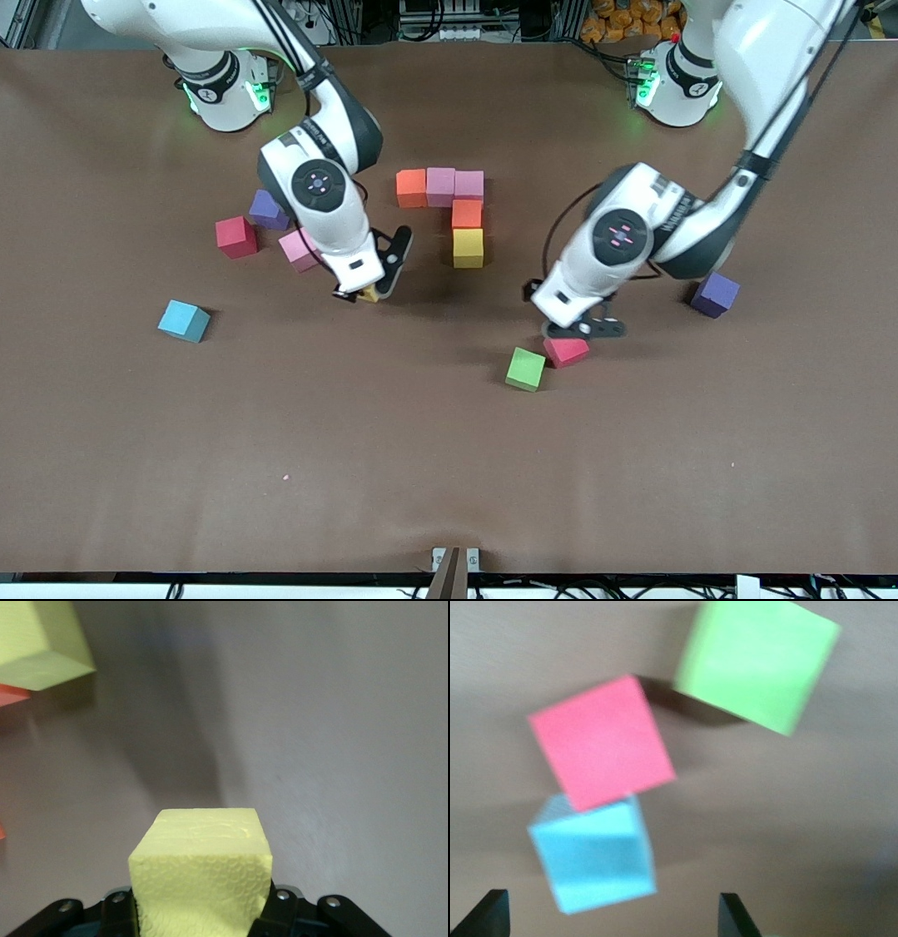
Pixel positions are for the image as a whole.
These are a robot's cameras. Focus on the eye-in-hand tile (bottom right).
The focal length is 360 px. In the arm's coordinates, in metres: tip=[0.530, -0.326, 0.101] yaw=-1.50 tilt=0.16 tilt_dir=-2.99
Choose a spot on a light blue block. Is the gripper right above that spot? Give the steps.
Light blue block: pixel (598, 856)
Where the gripper would land: (618, 860)
Gap right in the picture ≈ -0.012 m
Gap up in the picture ≈ 0.003 m
Picture right, in the arm's axes = (cos(yaw), sin(yaw)) = (cos(-1.50), sin(-1.50)) = (0.071, -0.997)
Picture up, in the arm's axes = (-sin(yaw), cos(yaw)) = (0.997, 0.071)
Move = gap right · picture right + gap up · picture up = -0.012 · (0.071, -0.997) + 0.003 · (0.997, 0.071) = (0.002, 0.012) m
Target = tip + move = (0.530, -0.326) + (0.002, 0.012) = (0.532, -0.314) m
Distance to move = √(0.002² + 0.012²) = 0.012 m
Lined up (within 0.02 m)? 0.012 < 0.02, so yes
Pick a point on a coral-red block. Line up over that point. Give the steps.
Coral-red block: pixel (602, 740)
Where the gripper would land: (618, 860)
Gap right in the picture ≈ -0.007 m
Gap up in the picture ≈ 0.073 m
Picture right, in the arm's axes = (cos(yaw), sin(yaw)) = (cos(-1.50), sin(-1.50)) = (0.071, -0.997)
Picture up, in the arm's axes = (-sin(yaw), cos(yaw)) = (0.997, 0.071)
Move = gap right · picture right + gap up · picture up = -0.007 · (0.071, -0.997) + 0.073 · (0.997, 0.071) = (0.072, 0.012) m
Target = tip + move = (0.530, -0.326) + (0.072, 0.012) = (0.602, -0.314) m
Distance to move = √(0.072² + 0.012²) = 0.073 m
Already lined up (within 0.02 m)? 0.073 ≥ 0.02, so no
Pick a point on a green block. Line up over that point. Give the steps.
Green block: pixel (755, 654)
Where the gripper would land: (618, 860)
Gap right in the picture ≈ 0.073 m
Gap up in the picture ≈ 0.116 m
Picture right, in the arm's axes = (cos(yaw), sin(yaw)) = (cos(-1.50), sin(-1.50)) = (0.071, -0.997)
Picture up, in the arm's axes = (-sin(yaw), cos(yaw)) = (0.997, 0.071)
Move = gap right · picture right + gap up · picture up = 0.073 · (0.071, -0.997) + 0.116 · (0.997, 0.071) = (0.121, -0.065) m
Target = tip + move = (0.530, -0.326) + (0.121, -0.065) = (0.651, -0.391) m
Distance to move = √(0.121² + (-0.065)²) = 0.137 m
Already lined up (within 0.02 m)? 0.137 ≥ 0.02, so no
